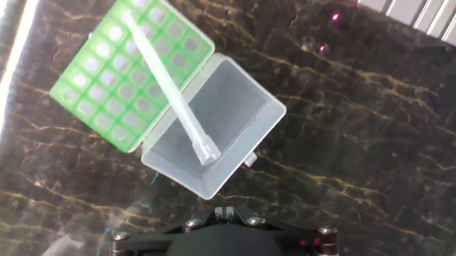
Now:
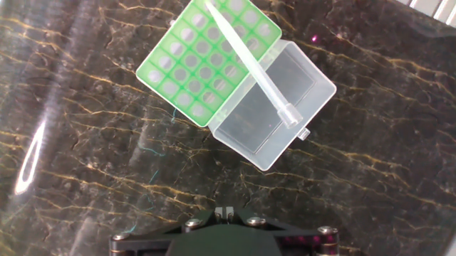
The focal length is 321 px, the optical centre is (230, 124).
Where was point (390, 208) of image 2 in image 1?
[365, 238]
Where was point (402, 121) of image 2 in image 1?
[378, 143]
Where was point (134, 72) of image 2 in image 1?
hidden
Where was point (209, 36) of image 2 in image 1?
[128, 51]
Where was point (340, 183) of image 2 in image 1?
[308, 209]
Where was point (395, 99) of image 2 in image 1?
[369, 118]
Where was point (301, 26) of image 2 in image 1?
[262, 37]
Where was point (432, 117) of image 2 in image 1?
[412, 138]
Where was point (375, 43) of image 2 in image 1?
[346, 55]
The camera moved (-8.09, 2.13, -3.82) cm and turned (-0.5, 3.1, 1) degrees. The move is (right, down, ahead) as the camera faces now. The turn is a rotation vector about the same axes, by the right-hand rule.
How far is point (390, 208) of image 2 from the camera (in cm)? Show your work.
In image 1: (365, 238)
Lens distortion: small
Corrected for the turn = (365, 238) rotated by (0.5, -3.1, -1) degrees = (347, 230)
Parallax in x = 347 - 390 = -43 px
Pixels from centre = 347 - 230 = 117 px
Depth = (focal length × move right - pixels from centre × move ahead) / parallax = (321 × (-8.09) - 117 × (-3.82)) / (-43) = (-2596.89 - (-446.94)) / (-43) = -2149.95 / (-43) = 50.0 cm
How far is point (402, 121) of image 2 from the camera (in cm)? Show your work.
In image 1: (378, 143)
Lens distortion: small
Corrected for the turn = (378, 143) rotated by (0.5, -3.1, -1) degrees = (358, 137)
Parallax in x = 358 - 402 = -44 px
Pixels from centre = 358 - 230 = 128 px
Depth = (focal length × move right - pixels from centre × move ahead) / parallax = (321 × (-8.09) - 128 × (-3.82)) / (-44) = (-2596.89 - (-488.96)) / (-44) = -2107.93 / (-44) = 47.9 cm
